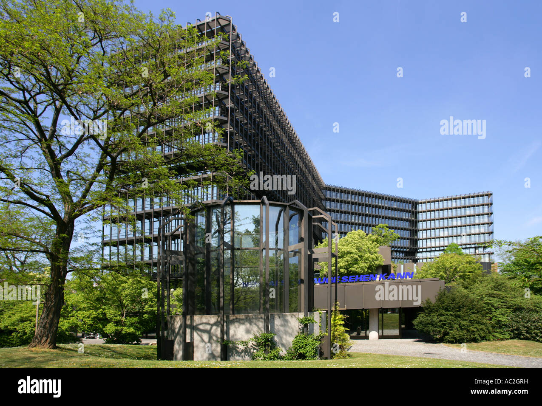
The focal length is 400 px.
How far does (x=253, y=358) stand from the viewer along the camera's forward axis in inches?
713

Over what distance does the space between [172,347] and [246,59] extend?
174 ft

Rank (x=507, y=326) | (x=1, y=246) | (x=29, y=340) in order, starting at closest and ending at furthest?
(x=1, y=246) < (x=507, y=326) < (x=29, y=340)

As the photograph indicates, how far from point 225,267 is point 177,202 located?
4.46m

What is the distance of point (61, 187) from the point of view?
611 inches

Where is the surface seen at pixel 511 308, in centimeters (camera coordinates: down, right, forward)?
(749, 1712, 2872)

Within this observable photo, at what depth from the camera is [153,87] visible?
58.8ft

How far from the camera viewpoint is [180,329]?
20662 millimetres

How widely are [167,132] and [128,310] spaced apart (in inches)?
1006

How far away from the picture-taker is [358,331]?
40959 mm

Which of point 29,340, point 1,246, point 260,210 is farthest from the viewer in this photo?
point 29,340

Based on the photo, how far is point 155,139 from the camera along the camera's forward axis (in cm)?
1824

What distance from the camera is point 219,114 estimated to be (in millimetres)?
57628

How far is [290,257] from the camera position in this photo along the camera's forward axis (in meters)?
20.7

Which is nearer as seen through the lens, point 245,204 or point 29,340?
point 245,204

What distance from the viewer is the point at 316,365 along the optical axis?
1374cm

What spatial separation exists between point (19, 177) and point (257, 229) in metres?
10.3

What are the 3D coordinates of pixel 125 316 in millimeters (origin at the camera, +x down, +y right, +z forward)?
(11403, -14582, 40630)

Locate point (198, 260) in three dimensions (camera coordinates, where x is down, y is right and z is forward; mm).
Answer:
(2991, -3782, 21174)

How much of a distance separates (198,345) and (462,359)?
42.8 feet

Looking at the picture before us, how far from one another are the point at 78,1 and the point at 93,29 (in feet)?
3.71

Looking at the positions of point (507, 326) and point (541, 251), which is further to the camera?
point (507, 326)

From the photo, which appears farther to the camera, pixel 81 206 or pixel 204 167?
pixel 204 167
